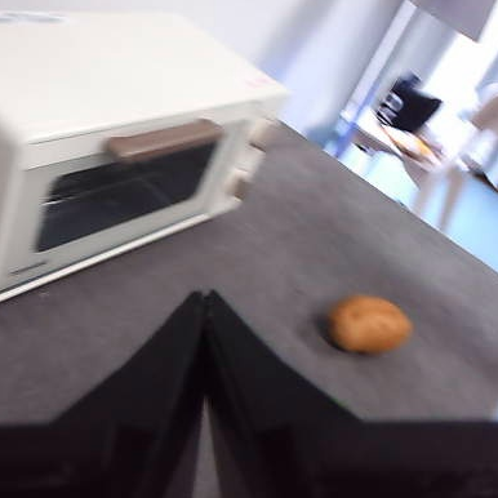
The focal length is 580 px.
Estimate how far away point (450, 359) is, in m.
0.71
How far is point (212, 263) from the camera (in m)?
0.70
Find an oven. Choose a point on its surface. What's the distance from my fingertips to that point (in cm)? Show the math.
Where the fingertips would meet: at (207, 333), depth ≈ 12.3 cm
Oven: at (79, 134), depth ≈ 45.8 cm
Forward = object depth − fingertip depth = 45.8 − 12.3 = 33.5 cm
Right of the fingertips ≈ -9.8 cm
Down from the fingertips ≈ -7.5 cm
Distance = √(forward² + right² + down²) = √(33.5² + (-9.8)² + (-7.5)²) = 35.7 cm
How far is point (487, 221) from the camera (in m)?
2.95
